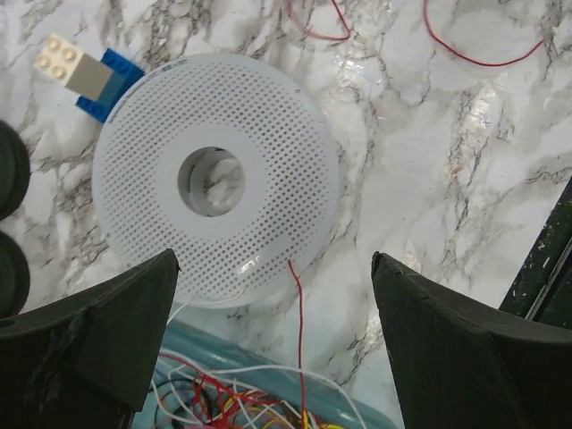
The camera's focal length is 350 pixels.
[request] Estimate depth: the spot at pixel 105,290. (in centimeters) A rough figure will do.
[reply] 10
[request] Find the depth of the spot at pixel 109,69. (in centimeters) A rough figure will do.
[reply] 30
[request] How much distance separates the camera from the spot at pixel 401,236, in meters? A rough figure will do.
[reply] 0.32
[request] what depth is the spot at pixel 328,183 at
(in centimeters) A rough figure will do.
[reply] 26
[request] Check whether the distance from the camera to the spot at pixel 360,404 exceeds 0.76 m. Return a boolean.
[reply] false
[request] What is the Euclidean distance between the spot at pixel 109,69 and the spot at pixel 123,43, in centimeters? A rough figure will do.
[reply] 6
